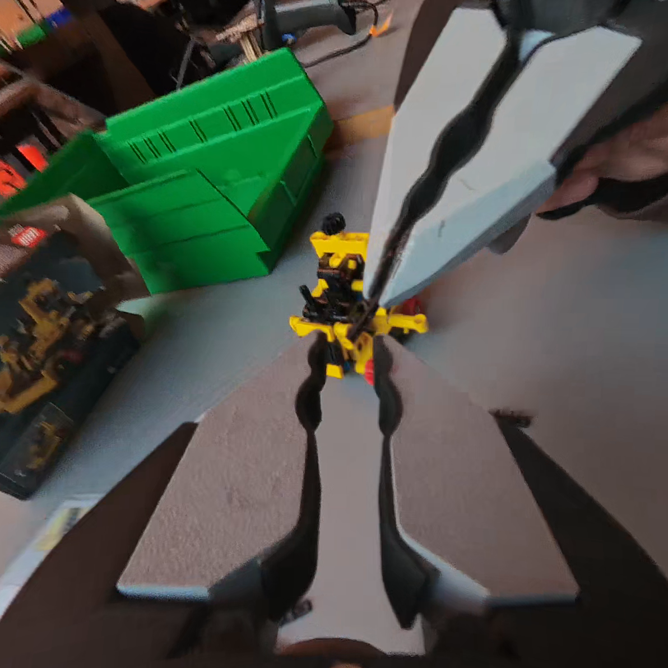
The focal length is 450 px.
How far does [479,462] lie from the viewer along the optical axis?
8.2cm

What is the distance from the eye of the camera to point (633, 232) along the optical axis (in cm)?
26.2

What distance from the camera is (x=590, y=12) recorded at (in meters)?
0.145

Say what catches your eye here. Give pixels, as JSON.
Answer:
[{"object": "green bin", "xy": [210, 178]}]

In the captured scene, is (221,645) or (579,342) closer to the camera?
(221,645)

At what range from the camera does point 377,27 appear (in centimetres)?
66.1

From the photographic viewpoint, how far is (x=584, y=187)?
19.9 centimetres

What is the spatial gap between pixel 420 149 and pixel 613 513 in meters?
0.154

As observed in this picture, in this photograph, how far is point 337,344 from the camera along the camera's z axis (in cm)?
24.5

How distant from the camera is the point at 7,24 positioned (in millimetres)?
5183

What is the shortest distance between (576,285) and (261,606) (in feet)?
0.814

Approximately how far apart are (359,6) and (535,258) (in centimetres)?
55.2

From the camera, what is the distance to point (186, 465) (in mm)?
83

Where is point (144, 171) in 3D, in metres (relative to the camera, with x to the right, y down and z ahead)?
(-0.227, -0.189, 0.582)

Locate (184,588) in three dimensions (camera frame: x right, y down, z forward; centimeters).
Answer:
(-2.1, 3.7, 6.1)
